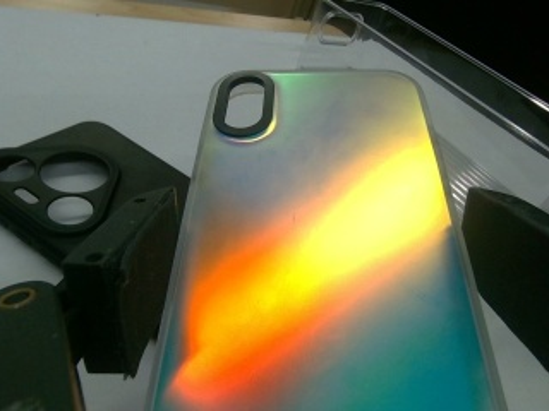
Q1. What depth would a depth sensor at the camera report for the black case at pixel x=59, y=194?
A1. About 16.2cm.

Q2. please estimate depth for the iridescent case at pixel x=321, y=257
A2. About 8.1cm.

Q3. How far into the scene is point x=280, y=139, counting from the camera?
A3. About 9.9cm.

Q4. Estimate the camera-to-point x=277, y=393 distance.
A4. About 6.8cm.

